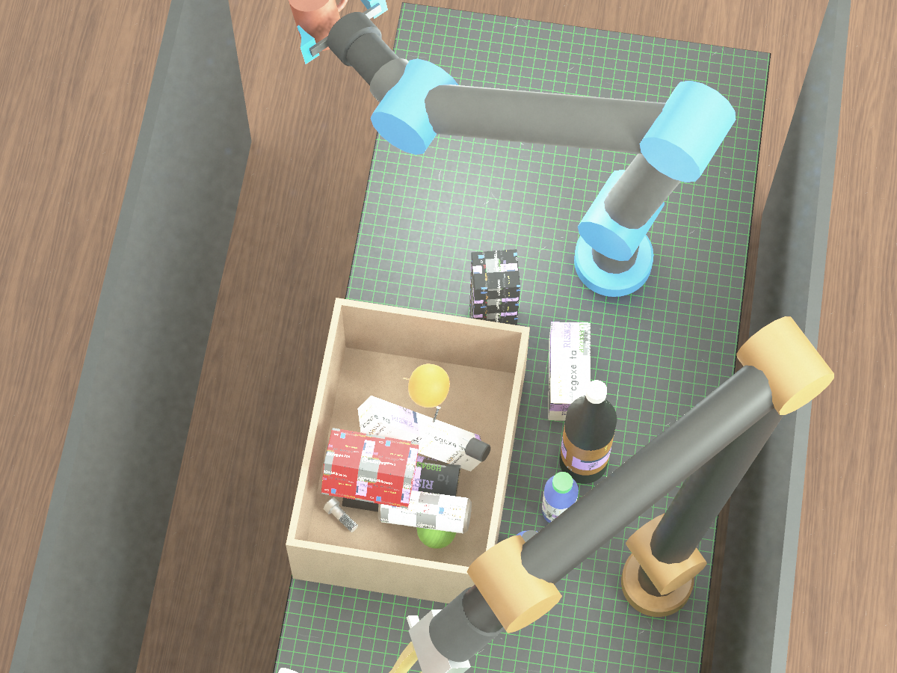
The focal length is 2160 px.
From the camera, how far is the can at x=430, y=512, in meters? -> ~3.20 m.
Please verify whether the lens is less than 4 m from the bottle at x=588, y=434. -> Yes.
Distance, the can at x=430, y=512 to point x=442, y=611, in meters? -> ~0.45 m.
Let me know the depth of point x=331, y=297. Answer in meters. -> ~4.16 m.
If you stretched a string from the bottle at x=588, y=434 straight to the bolt at x=339, y=514, how long would it be, in meters? -> ~0.42 m.
